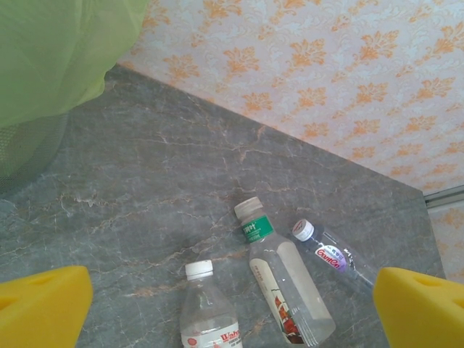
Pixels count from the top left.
how much to nudge the hand left or right for the white-capped bottle seen at column 297, row 306
Roughly is fine. Tell me briefly. -> Looks like 8 centimeters to the right.
Self-check: in my camera frame, up or down to aim at the white-capped bottle seen at column 297, row 306? Tell me briefly. -> In the picture, down.
The white cap seen at column 303, row 230: how far in front of the fingers, along the direction the hand points? Roughly is fine. Tell me briefly. -> Roughly 29 centimeters.
Tell me whether the white cap seen at column 303, row 230 is left or right of the end effector. Tell me briefly. -> Going by the photo, right.
How far ahead of the fingertips is the white-capped bottle seen at column 297, row 306, measured along the gripper's pointing direction? Roughly is fine. Tell me briefly. -> 18 centimeters ahead.
